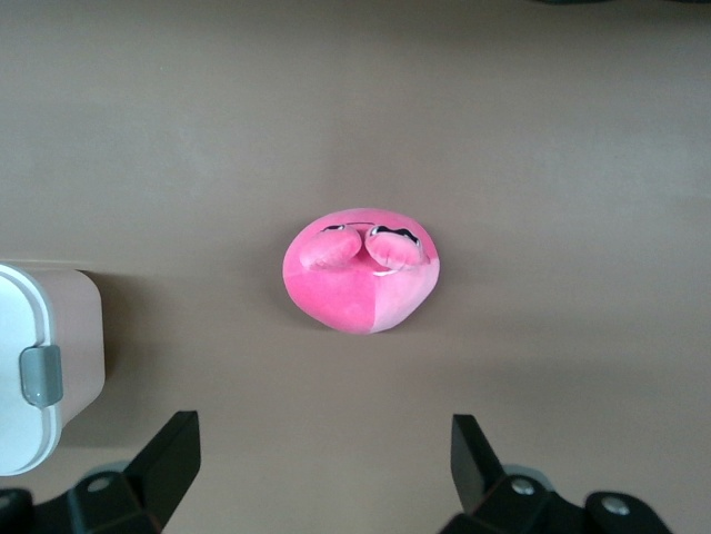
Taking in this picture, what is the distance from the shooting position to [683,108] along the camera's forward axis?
55.4 centimetres

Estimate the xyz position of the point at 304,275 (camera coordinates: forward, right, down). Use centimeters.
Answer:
(46.0, -5.7, 0.7)

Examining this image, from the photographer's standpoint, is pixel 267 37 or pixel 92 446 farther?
pixel 92 446

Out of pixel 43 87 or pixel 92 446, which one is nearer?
pixel 43 87

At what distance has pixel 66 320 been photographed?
0.492 meters

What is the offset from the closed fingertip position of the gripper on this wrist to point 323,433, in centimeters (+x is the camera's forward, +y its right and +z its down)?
(45.0, -3.8, 17.6)

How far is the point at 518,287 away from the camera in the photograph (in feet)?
1.920

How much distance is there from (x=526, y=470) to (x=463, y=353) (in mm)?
195

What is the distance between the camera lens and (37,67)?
560mm

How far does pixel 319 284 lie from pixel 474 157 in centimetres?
27.8

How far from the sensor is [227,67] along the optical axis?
0.557 meters

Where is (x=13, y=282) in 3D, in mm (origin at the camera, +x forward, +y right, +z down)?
(449, -363, 14)

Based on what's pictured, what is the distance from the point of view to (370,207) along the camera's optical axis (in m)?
0.574

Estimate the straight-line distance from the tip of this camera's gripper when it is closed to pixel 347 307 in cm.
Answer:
29.3

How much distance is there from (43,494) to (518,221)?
0.789m

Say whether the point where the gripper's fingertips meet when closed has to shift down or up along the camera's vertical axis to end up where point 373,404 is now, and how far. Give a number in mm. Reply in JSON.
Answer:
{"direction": "down", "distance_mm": 132}

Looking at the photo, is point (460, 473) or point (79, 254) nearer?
point (460, 473)

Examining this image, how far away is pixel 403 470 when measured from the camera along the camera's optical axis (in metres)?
0.619

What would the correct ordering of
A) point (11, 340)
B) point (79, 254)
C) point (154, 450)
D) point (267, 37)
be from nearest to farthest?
1. point (154, 450)
2. point (11, 340)
3. point (267, 37)
4. point (79, 254)

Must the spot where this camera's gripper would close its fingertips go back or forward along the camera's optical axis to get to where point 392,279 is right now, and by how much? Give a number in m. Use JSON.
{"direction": "forward", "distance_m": 0.273}

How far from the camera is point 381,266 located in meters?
0.426

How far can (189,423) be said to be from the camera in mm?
142

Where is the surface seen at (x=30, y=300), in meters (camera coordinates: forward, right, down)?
(0.449, -0.346, 0.034)

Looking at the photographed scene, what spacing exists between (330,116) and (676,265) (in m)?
0.507

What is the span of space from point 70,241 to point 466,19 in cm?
60.5

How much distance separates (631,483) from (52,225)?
0.894 metres

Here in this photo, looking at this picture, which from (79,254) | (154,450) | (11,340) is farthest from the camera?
(79,254)
